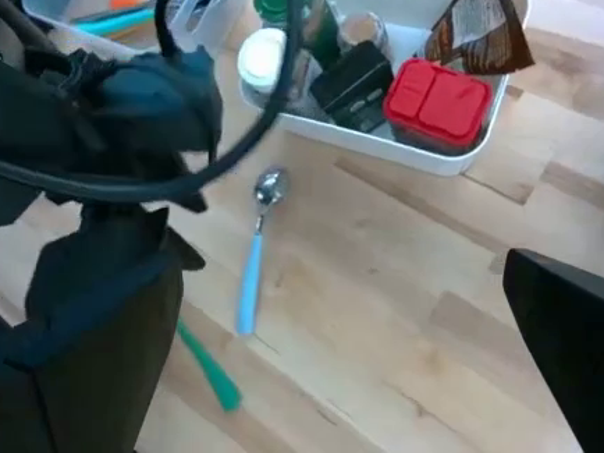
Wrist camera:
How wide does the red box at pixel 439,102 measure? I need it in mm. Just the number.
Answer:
67
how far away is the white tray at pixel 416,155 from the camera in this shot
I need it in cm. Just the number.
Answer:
31.8
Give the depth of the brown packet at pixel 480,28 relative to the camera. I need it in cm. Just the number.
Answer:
31.9
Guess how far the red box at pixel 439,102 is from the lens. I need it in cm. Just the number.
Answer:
30.3
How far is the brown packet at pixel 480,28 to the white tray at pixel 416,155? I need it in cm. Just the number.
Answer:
10.1
